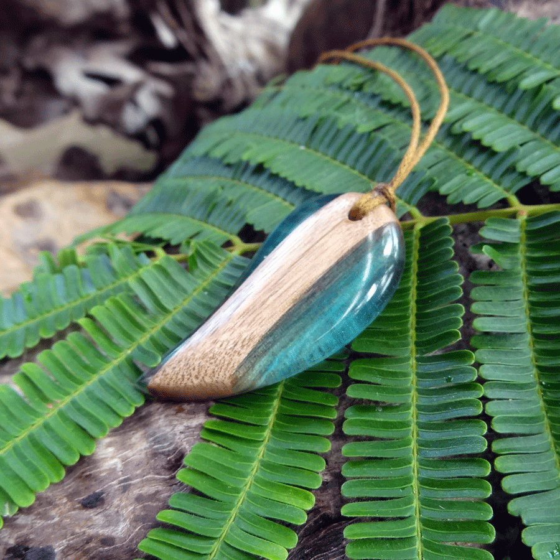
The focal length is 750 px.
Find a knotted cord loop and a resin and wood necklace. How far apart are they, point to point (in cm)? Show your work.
Knotted cord loop: pixel (413, 145), depth ≈ 14.6 cm
Resin and wood necklace: pixel (304, 282), depth ≈ 13.4 cm
Difference across the image ≈ 3.4 cm
Depth difference = 14.6 - 13.4 = 1.2 cm
Straight-line distance = √(difference across the image² + depth difference²) = √(3.4² + 1.2²) = 3.6 cm
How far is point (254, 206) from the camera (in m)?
0.163
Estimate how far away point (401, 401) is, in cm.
12.7
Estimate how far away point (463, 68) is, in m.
0.166
